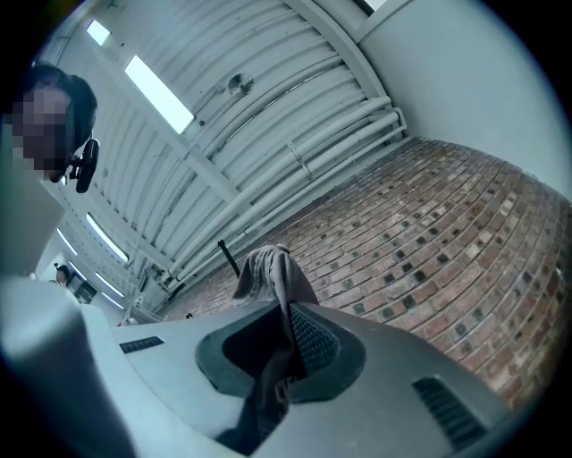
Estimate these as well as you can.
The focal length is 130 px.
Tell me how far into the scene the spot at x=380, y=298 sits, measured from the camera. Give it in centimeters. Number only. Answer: 41.2
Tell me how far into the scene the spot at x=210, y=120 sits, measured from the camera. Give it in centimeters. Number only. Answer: 99.5
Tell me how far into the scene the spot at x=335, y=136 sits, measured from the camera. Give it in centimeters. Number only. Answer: 108.3
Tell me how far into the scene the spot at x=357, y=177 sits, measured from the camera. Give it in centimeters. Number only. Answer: 104.1
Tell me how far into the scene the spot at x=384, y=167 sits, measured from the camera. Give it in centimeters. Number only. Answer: 88.4
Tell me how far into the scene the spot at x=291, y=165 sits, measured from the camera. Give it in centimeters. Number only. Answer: 108.2
